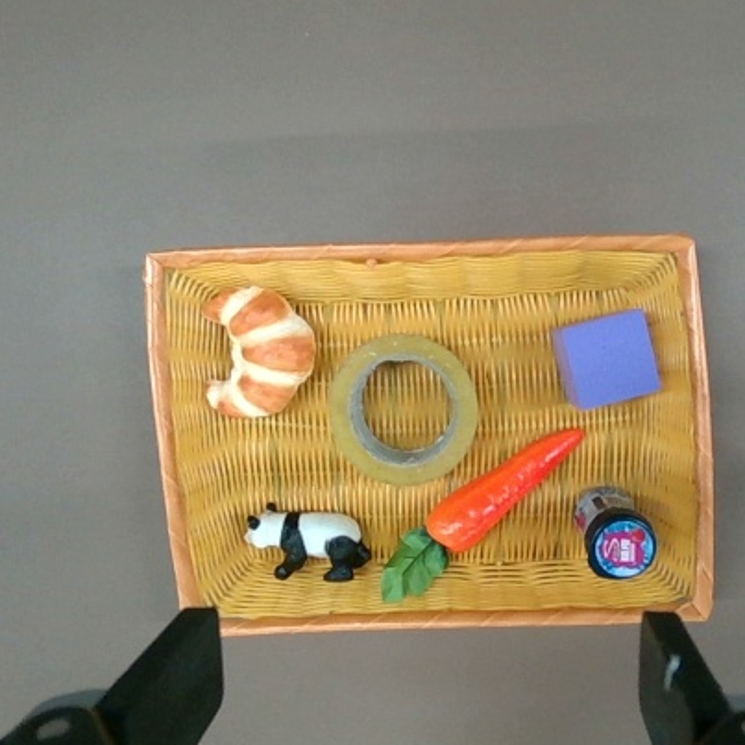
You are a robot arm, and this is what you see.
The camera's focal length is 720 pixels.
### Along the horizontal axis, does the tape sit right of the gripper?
no

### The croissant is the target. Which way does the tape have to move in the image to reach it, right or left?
left

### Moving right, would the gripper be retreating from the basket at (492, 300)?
no

